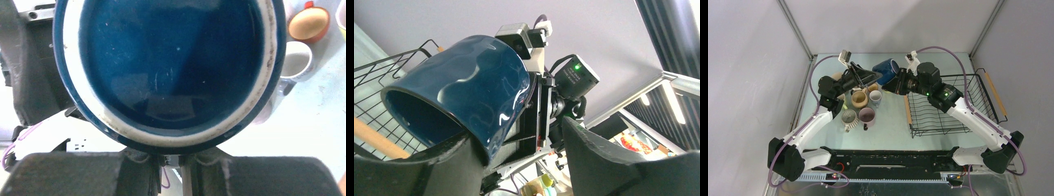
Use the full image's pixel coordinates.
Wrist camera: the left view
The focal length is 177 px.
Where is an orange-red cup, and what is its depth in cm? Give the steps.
Location: (309, 22)
Opposite edges: (298, 13), (323, 36)
Apparent size = √((323 - 298)² + (36 - 13)²) = 34 px
True size ≈ 6.5 cm
Distance from the camera = focal length × true size / apparent size = 177 × 6.5 / 34 = 33.8 cm
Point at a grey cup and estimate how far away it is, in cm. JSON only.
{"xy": [296, 65], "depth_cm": 33.8}
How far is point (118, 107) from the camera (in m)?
0.078
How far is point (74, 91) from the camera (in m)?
0.072
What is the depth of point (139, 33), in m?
0.076
